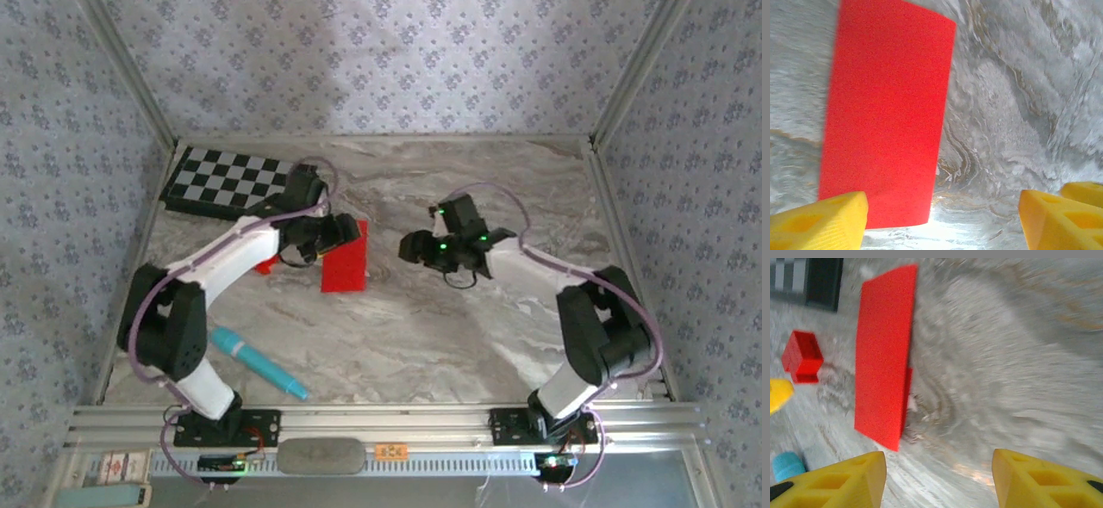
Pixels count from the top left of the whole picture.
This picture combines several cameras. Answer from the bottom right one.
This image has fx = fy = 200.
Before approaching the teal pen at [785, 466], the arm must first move 27.6 cm left and 22.2 cm down.
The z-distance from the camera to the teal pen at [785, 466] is 36.6 cm.
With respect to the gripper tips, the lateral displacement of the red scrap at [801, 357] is 21.0 cm left.
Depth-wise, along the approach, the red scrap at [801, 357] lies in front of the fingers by 23.1 cm.
